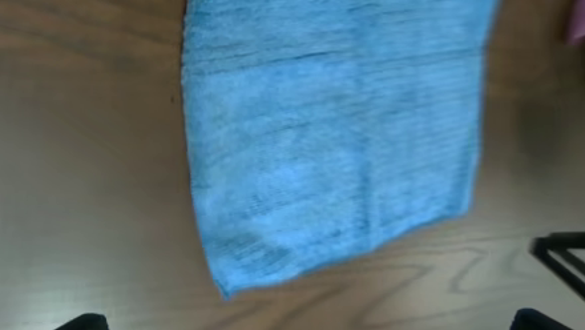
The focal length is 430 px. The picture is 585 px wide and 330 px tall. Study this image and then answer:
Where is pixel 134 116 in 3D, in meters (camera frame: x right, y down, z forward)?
(-0.100, -0.031, 0.277)

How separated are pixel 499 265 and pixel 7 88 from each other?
527mm

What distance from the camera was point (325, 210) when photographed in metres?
0.369

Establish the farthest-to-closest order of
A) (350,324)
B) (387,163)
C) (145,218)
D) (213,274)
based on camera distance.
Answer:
(350,324)
(387,163)
(213,274)
(145,218)

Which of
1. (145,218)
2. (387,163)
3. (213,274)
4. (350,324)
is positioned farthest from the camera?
(350,324)

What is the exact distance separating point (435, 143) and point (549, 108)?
18.5cm

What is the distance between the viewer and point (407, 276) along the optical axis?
0.443m

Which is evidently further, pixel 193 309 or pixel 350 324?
pixel 350 324

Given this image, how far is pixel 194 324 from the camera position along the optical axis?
33.5 cm

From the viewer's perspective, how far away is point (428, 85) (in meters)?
0.392

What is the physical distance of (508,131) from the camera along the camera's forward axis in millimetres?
465

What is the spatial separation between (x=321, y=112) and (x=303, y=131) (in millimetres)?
21

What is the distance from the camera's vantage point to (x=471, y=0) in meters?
0.391

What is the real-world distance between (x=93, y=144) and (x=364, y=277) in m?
0.270

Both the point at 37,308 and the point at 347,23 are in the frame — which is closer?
the point at 37,308

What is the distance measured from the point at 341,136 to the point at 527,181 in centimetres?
28.7

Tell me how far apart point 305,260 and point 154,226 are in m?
0.132

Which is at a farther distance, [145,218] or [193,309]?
[193,309]

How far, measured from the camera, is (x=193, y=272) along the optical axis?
1.062 feet

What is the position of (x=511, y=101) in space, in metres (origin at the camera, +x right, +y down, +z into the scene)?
(0.233, -0.067, 0.456)

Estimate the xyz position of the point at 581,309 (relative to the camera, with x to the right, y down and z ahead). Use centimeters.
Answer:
(46.7, 23.3, 67.3)

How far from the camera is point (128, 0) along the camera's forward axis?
26.0 centimetres

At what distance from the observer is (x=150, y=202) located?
29.6cm
